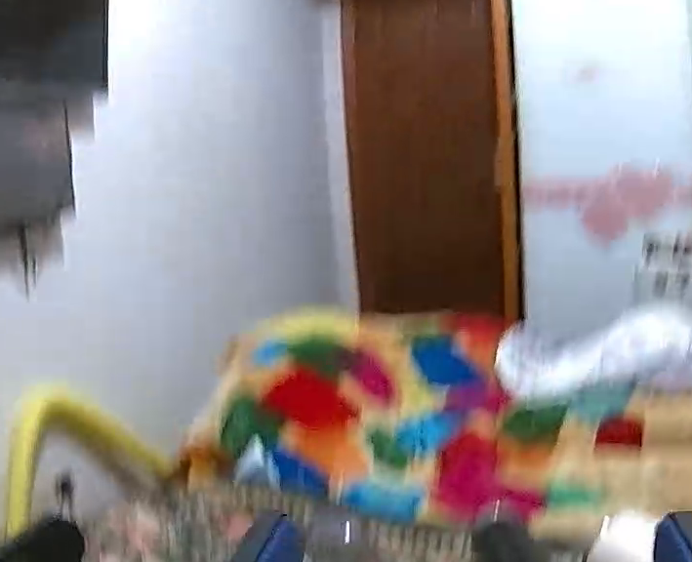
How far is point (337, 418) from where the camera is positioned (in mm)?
994

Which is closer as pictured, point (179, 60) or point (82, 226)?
point (82, 226)

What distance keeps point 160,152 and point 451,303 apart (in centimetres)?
172.5

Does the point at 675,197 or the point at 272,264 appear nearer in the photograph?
the point at 675,197

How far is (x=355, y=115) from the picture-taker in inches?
121.24

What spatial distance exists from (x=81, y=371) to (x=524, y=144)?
5.688 feet

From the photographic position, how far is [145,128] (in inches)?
72.71

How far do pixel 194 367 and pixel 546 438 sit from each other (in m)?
1.434

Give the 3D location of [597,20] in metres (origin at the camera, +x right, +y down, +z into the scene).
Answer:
(0.893, -1.026, 2.003)

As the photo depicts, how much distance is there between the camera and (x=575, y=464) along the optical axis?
32.78 inches

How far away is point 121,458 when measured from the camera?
167.4cm

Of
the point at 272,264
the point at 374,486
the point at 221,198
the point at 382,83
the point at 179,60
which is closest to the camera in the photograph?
the point at 374,486

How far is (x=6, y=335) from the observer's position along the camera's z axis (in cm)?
132.6

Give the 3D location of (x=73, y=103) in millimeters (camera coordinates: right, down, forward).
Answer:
(-783, -513, 1536)

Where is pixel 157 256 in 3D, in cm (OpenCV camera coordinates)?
(-61.8, -9.4, 191.0)

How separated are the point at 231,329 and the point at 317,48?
1.579 m

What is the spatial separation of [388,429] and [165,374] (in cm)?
110.3

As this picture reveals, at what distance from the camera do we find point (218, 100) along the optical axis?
2.217 metres

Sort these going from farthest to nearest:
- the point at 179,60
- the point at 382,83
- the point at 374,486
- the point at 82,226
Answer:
the point at 382,83 → the point at 179,60 → the point at 82,226 → the point at 374,486

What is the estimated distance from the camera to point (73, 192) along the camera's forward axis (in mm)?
1470

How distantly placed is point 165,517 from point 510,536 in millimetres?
595

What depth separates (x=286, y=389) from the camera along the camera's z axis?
1035 mm

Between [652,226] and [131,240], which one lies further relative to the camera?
[652,226]
